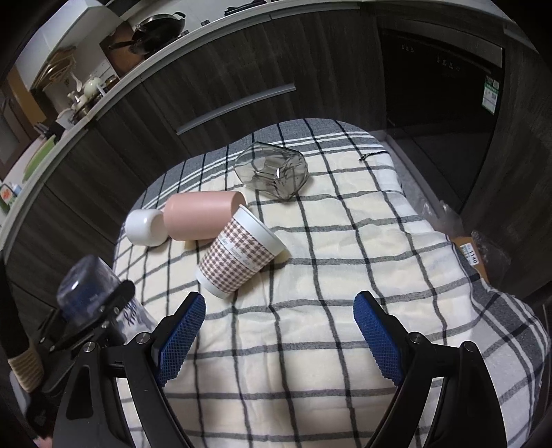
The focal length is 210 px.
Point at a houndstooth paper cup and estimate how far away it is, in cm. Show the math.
Pixel: (242, 255)
Opposite edges: (215, 238), (254, 275)
Size in the image = sqrt((254 - 215)^2 + (275 - 238)^2) = 54 px
Physical size ≈ 5.8 cm
Distance from the camera = focal length * physical size / size in the image = 210 * 5.8 / 54 = 22.6 cm
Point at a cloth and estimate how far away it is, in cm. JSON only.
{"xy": [345, 276], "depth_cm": 21.8}
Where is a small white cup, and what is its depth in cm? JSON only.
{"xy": [145, 227], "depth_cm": 29.4}
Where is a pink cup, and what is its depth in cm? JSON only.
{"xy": [204, 214], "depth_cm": 25.7}
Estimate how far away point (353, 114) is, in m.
0.85
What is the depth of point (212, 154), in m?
0.45
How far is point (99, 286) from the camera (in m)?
0.13
